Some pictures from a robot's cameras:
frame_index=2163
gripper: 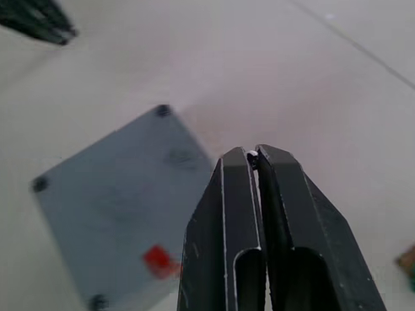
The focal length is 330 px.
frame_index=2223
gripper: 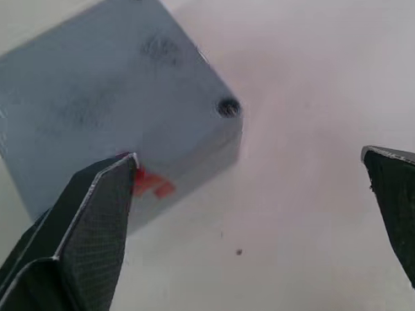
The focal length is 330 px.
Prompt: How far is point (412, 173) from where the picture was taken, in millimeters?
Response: 73 mm.

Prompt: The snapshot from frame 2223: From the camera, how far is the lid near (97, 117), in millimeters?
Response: That's 115 mm.

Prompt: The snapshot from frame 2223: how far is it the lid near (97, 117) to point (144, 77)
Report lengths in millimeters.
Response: 21 mm

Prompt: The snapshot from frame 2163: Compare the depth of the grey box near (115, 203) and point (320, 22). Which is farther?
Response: I'd go with point (320, 22).

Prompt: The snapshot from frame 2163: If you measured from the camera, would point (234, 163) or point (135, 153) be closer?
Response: Point (234, 163), I think.

